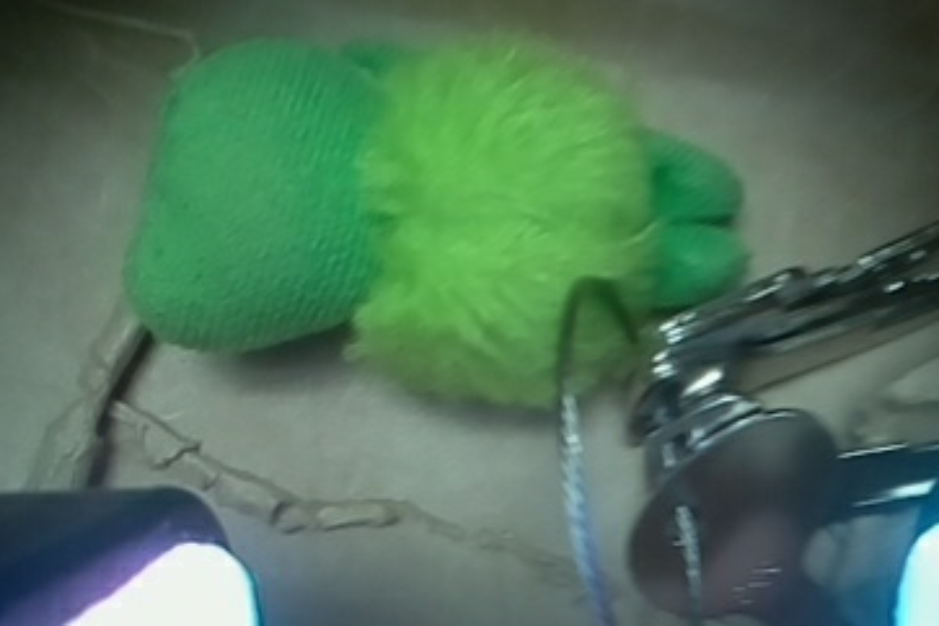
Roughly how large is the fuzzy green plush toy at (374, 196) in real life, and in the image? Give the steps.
Actual span ≈ 7.2 cm
Opposite edges: (156, 156), (744, 266)
Span in pixels = √((744 − 156)² + (266 − 156)²) = 598 px
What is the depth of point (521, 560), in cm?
11.4
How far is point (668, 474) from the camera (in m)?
0.110
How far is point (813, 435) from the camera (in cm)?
10.9
